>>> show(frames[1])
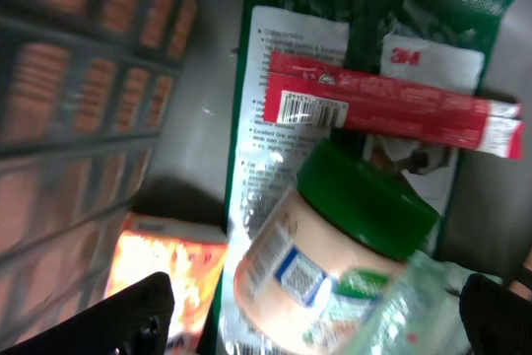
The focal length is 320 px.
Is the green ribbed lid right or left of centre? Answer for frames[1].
Right.
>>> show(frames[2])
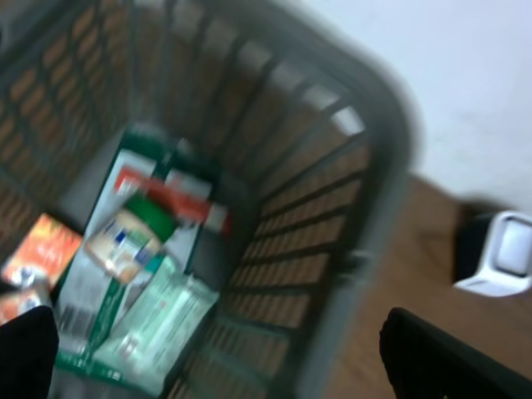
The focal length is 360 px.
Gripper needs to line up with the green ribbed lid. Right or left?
Left.
